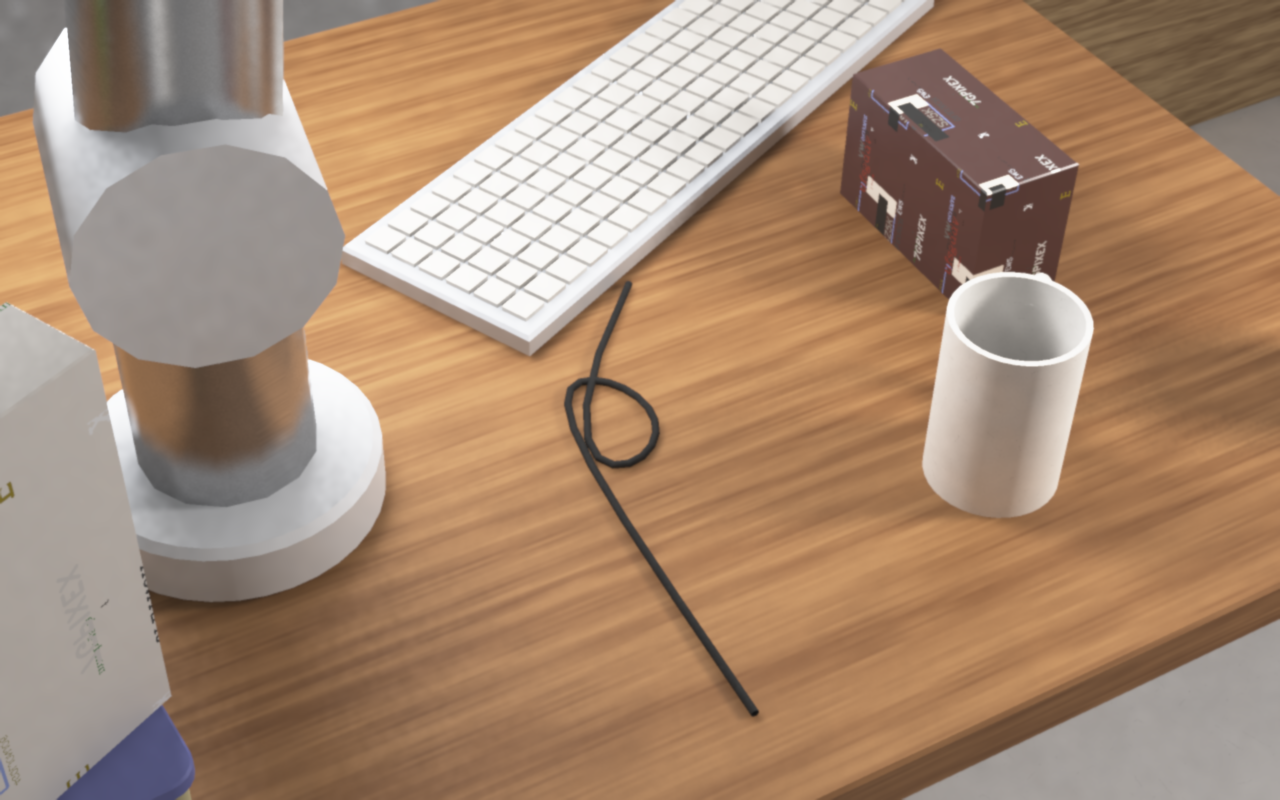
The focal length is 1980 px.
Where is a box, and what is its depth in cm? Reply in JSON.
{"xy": [954, 173], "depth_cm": 103.1}
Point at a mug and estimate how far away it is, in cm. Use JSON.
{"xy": [1003, 401], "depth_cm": 90.5}
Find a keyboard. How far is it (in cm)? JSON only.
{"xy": [618, 159], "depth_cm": 113.8}
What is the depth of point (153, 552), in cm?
88.4
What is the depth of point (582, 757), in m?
0.844
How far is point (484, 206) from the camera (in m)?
1.102
